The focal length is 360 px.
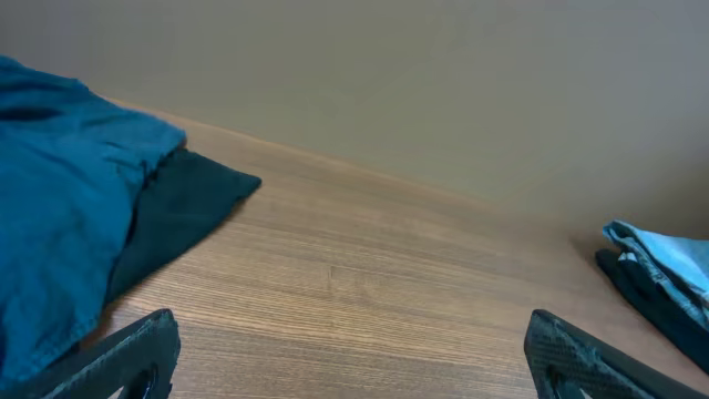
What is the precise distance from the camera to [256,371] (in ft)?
0.845

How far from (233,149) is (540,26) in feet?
1.598

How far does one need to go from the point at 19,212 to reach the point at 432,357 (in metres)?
0.344

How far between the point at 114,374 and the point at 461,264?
45.3 centimetres

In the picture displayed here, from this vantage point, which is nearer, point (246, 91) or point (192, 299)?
point (192, 299)

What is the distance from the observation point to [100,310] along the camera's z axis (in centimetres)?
23.6

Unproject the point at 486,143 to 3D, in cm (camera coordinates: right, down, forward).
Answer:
(23.2, -10.0, 63.3)

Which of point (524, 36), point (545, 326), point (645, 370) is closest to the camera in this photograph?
point (645, 370)

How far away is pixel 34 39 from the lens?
1.627 ft

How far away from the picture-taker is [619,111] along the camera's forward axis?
0.612 metres

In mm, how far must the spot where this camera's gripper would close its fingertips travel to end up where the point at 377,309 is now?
269

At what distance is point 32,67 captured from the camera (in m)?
0.514

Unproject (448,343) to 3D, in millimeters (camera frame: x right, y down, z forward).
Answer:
(90, 138, 348)

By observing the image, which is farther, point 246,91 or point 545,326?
point 246,91

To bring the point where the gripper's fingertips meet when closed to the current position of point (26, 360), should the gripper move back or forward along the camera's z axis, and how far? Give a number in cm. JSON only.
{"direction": "forward", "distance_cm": 9.2}

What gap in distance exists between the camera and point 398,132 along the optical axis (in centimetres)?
61.2

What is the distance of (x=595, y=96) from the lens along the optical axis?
59.5 centimetres

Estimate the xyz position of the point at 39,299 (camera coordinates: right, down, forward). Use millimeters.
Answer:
(-187, 59, 211)

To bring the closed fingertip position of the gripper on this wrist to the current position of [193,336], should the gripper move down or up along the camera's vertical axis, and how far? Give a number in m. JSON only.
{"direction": "down", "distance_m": 0.067}

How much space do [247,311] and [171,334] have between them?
218mm

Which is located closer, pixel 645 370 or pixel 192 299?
pixel 645 370

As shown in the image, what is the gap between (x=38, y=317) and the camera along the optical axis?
0.203 meters

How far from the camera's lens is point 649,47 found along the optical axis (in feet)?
1.817

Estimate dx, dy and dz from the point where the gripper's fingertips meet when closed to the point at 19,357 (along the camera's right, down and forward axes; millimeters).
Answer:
(-175, 49, 92)

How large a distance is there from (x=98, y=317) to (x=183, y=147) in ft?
0.935

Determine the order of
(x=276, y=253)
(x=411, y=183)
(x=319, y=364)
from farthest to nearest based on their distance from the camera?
1. (x=411, y=183)
2. (x=276, y=253)
3. (x=319, y=364)

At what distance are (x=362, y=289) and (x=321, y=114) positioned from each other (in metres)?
0.321
